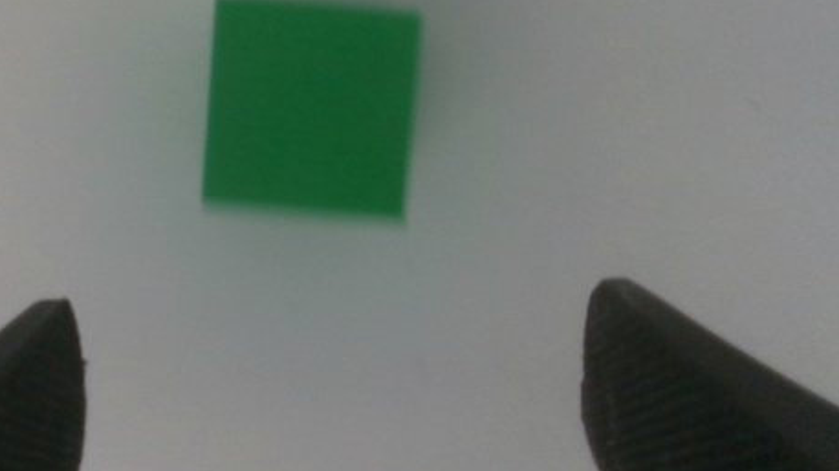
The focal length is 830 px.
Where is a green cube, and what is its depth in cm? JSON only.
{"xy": [314, 107], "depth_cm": 19.2}
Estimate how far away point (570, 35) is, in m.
0.252
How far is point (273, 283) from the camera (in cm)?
25.5
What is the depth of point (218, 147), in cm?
19.2
